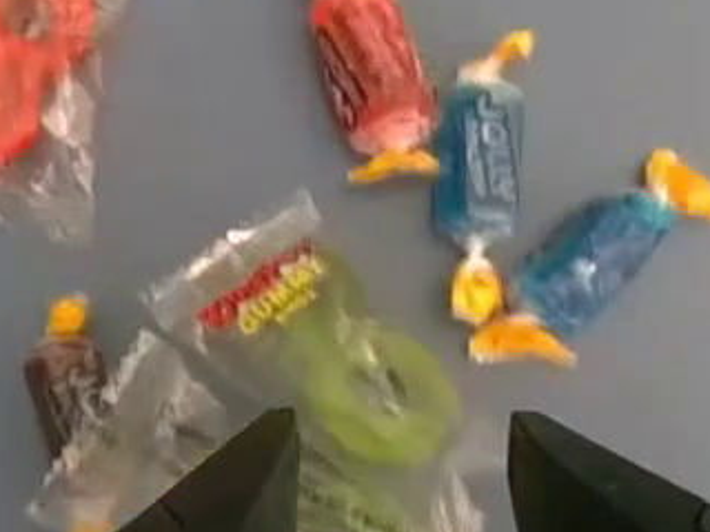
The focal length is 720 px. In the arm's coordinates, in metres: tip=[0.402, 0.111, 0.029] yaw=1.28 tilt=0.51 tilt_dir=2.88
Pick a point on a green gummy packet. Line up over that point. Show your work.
Green gummy packet: pixel (338, 389)
Going straight down, the gripper lands at: (396, 441)
Gap right in the picture ≈ -0.011 m
Gap up in the picture ≈ 0.010 m
Picture right, in the arm's axes = (cos(yaw), sin(yaw)) = (cos(1.28), sin(1.28)) = (0.287, 0.958)
Picture up, in the arm's axes = (-sin(yaw), cos(yaw)) = (-0.958, 0.287)
Move = gap right · picture right + gap up · picture up = -0.011 · (0.287, 0.958) + 0.010 · (-0.958, 0.287) = (-0.013, -0.008) m
Target = tip + move = (0.402, 0.111) + (-0.013, -0.008) = (0.389, 0.103) m
Length of the move = √((-0.013)² + (-0.008)²) = 0.015 m
Lined up to begin with (within 0.02 m)? 0.015 < 0.02, so yes
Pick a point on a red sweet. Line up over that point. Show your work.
Red sweet: pixel (367, 63)
Going straight down, the gripper lands at: (396, 441)
Gap right in the picture ≈ -0.006 m
Gap up in the picture ≈ 0.073 m
Picture right, in the arm's axes = (cos(yaw), sin(yaw)) = (cos(1.28), sin(1.28)) = (0.287, 0.958)
Picture up, in the arm's axes = (-sin(yaw), cos(yaw)) = (-0.958, 0.287)
Move = gap right · picture right + gap up · picture up = -0.006 · (0.287, 0.958) + 0.073 · (-0.958, 0.287) = (-0.072, 0.015) m
Target = tip + move = (0.402, 0.111) + (-0.072, 0.015) = (0.330, 0.126) m
Length of the move = √((-0.072)² + 0.015²) = 0.074 m
Lined up to begin with (within 0.02 m)? 0.074 ≥ 0.02, so no
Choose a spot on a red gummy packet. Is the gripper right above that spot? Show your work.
Red gummy packet: pixel (14, 63)
Going straight down, the gripper lands at: (396, 441)
Gap right in the picture ≈ -0.076 m
Gap up in the picture ≈ 0.074 m
Picture right, in the arm's axes = (cos(yaw), sin(yaw)) = (cos(1.28), sin(1.28)) = (0.287, 0.958)
Picture up, in the arm's axes = (-sin(yaw), cos(yaw)) = (-0.958, 0.287)
Move = gap right · picture right + gap up · picture up = -0.076 · (0.287, 0.958) + 0.074 · (-0.958, 0.287) = (-0.093, -0.052) m
Target = tip + move = (0.402, 0.111) + (-0.093, -0.052) = (0.309, 0.059) m
Length of the move = √((-0.093)² + (-0.052)²) = 0.107 m
Lined up (within 0.02 m)? 0.107 ≥ 0.02, so no
